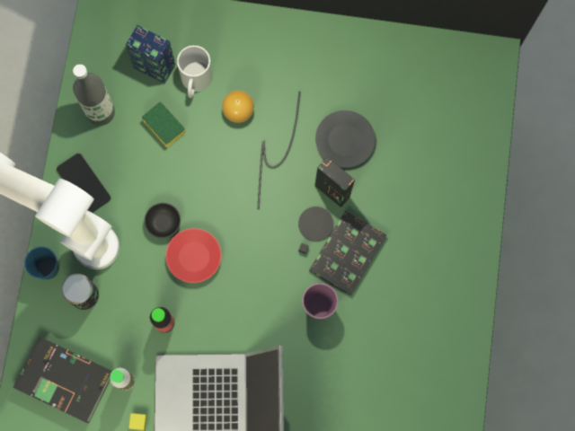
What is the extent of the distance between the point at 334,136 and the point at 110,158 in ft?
1.935

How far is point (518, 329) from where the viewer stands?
10.610 ft

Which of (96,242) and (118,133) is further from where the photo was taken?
(118,133)

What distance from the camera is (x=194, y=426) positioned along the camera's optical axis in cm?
254.0

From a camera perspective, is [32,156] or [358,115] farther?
[32,156]

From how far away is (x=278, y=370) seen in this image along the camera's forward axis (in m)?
2.395

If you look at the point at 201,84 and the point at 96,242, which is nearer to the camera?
the point at 96,242

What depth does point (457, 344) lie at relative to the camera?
260.7cm

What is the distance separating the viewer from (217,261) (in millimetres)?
2628

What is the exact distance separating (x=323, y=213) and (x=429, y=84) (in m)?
0.453

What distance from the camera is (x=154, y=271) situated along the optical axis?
103.94 inches

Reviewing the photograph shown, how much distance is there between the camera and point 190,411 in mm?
2550

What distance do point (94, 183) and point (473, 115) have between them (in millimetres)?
1010

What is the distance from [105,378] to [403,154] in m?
0.952

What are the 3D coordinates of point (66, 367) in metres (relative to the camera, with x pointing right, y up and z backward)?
(-0.541, -0.374, -2.547)

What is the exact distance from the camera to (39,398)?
8.299ft

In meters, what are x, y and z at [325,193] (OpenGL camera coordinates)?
(0.098, 0.057, -2.677)

